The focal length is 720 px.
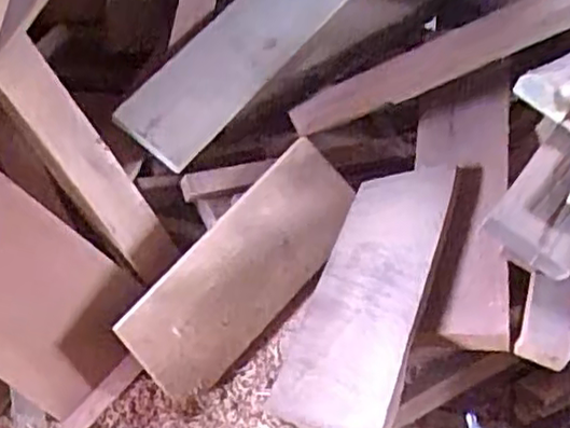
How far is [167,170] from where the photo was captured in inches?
56.43

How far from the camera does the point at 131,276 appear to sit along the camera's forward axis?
135.9 cm

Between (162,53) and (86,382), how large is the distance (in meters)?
0.90

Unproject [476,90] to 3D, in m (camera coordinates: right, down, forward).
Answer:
(0.365, -0.234, 1.470)

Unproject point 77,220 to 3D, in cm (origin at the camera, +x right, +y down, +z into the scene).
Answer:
(-39.9, 1.3, 133.6)

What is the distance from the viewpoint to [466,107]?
1.47m

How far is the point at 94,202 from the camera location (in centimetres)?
134.0

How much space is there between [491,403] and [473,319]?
24.5cm

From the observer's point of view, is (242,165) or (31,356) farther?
(242,165)

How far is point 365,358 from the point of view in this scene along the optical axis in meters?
1.22

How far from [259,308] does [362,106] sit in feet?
1.48

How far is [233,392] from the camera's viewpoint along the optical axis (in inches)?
50.41

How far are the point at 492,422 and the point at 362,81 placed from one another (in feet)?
2.39

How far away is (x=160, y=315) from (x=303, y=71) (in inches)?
23.29

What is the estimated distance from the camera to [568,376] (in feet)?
4.61

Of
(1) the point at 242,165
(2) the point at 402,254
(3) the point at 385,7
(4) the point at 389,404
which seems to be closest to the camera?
(4) the point at 389,404

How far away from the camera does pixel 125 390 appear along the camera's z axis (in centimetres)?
125.9

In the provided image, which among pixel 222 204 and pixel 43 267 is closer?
pixel 43 267

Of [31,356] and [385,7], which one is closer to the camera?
[31,356]

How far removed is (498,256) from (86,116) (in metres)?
0.81

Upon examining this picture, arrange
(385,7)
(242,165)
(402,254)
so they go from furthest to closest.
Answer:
(385,7)
(242,165)
(402,254)

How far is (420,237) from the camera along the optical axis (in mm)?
1274

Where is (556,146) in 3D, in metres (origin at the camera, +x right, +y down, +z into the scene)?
(0.507, -0.122, 1.443)
